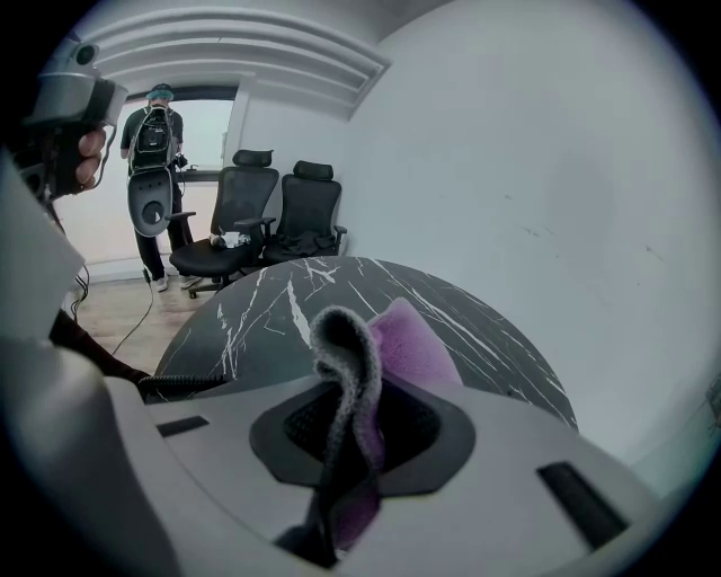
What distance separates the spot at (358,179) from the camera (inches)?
47.3
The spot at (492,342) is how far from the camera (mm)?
335
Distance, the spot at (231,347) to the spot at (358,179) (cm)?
137.3
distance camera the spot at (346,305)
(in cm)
33.4
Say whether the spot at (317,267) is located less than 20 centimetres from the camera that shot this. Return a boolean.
false
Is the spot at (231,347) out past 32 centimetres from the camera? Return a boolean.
false
